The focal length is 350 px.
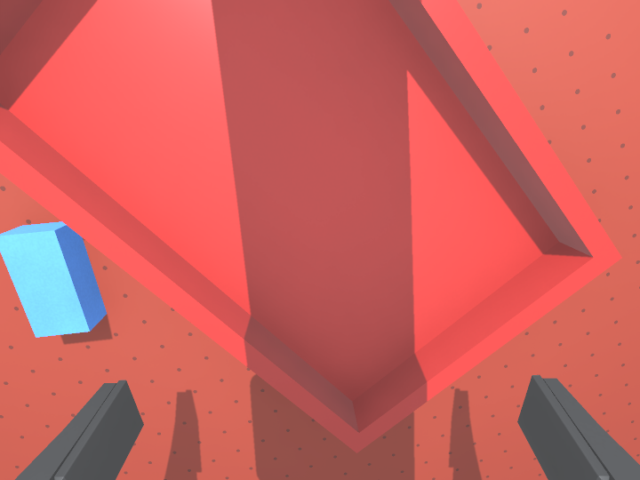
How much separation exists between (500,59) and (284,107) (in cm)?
7.0

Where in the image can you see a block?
(52, 278)

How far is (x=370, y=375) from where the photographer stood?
14.3 centimetres

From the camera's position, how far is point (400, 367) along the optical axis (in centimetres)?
14.1

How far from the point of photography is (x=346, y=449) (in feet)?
0.523

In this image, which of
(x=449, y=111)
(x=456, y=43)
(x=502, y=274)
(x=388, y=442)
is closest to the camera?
(x=456, y=43)

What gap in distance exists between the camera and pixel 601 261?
0.115m

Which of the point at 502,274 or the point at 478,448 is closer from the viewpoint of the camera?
the point at 502,274

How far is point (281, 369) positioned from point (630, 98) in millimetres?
149

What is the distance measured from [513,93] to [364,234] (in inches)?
2.35

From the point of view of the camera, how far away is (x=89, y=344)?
0.133m

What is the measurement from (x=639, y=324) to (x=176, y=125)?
0.648 feet

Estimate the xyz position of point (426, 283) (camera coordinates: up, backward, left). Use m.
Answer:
(-0.016, -0.131, -0.040)

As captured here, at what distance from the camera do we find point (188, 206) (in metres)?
0.115

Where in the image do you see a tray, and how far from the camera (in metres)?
[302,184], 0.116 metres

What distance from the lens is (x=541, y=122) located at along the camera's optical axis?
0.118 meters

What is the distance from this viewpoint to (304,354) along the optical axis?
13.7 centimetres

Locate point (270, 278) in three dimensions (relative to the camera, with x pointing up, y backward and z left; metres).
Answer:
(-0.014, -0.126, 0.018)
